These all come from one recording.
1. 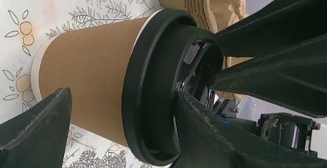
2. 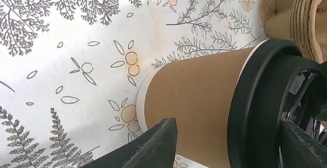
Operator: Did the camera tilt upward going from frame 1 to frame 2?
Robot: yes
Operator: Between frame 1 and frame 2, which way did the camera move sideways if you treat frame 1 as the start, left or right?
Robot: left
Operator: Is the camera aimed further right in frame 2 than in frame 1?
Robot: no
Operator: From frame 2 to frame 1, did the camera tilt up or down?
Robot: down
